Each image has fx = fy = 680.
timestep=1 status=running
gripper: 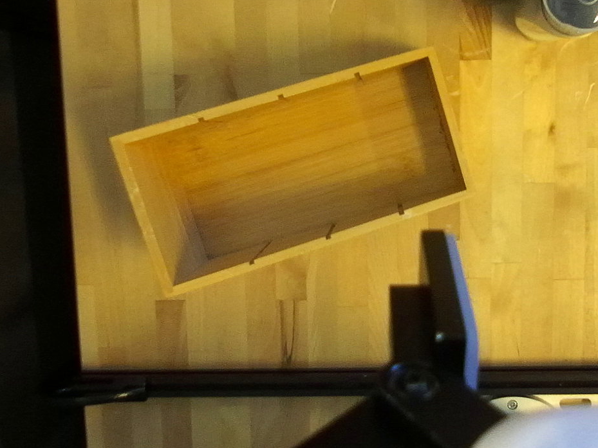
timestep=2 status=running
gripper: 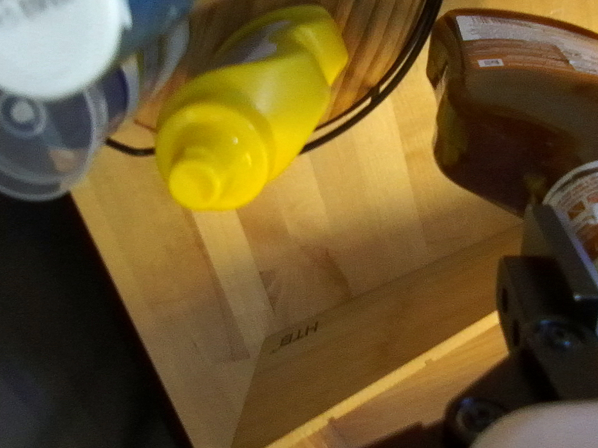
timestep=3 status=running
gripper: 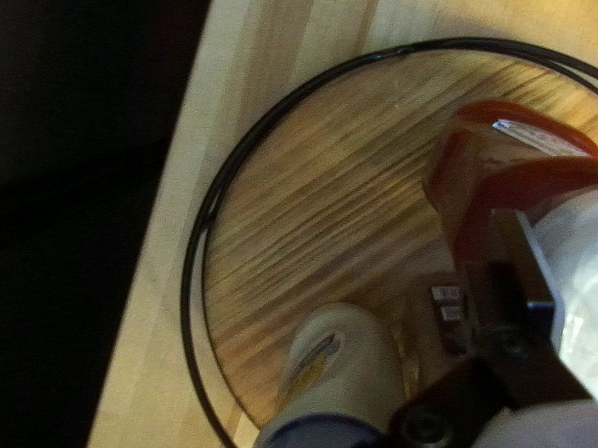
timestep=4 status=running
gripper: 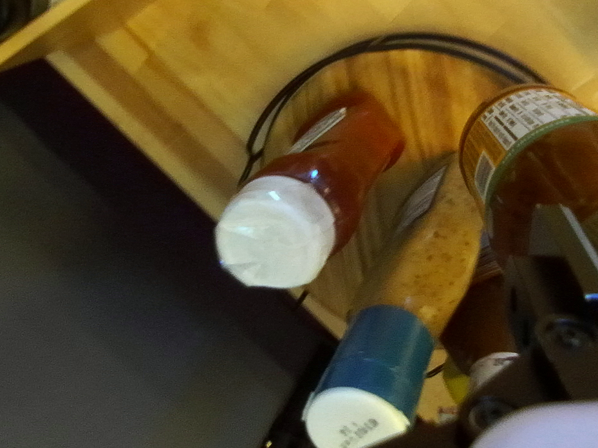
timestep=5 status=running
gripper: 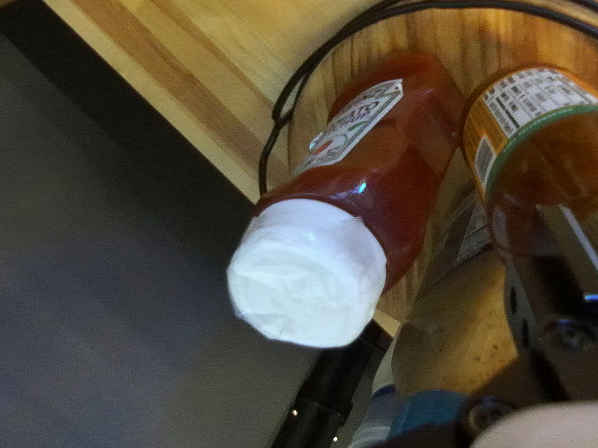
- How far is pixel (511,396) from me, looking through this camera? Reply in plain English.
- Close to 4.1 inches.
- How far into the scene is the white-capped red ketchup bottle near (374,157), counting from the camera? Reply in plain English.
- Somewhere near 9.8 inches.
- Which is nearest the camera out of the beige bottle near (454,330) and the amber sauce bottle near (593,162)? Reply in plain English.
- The amber sauce bottle sits closer.
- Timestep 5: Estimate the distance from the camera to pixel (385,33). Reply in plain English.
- Roughly 12.9 inches from the viewpoint.
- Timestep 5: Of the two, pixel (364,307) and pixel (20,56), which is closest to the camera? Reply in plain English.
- That would be pixel (364,307).
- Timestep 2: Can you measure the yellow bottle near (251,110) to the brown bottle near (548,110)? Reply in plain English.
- 4.1 inches
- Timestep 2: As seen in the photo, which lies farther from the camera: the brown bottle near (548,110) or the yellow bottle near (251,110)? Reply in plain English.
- The yellow bottle, I'd say.
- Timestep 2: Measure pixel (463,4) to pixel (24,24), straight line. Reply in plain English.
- They're about 10.4 inches apart.
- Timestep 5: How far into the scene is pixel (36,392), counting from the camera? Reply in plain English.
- Roughly 19.7 inches.
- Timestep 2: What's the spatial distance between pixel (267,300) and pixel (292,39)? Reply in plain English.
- Looks like 8.8 inches.
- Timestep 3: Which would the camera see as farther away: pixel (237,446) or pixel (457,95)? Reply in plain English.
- Farther: pixel (237,446)
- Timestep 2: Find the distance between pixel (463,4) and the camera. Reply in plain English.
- Roughly 14.0 inches from the viewpoint.
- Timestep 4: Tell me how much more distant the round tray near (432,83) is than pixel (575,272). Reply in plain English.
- That's about 11.2 inches.
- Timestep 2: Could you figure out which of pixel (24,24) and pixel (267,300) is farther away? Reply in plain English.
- pixel (267,300)
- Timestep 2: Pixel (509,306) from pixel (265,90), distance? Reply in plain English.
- About 5.5 inches apart.
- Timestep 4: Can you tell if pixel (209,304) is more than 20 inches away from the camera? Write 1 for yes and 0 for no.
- 1
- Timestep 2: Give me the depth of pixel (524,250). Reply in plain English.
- Approximately 6.1 inches.
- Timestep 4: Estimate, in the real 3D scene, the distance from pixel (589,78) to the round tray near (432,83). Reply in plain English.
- That's roughly 3.8 inches.
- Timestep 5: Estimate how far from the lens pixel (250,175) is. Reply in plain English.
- I'd estimate 17.7 inches.
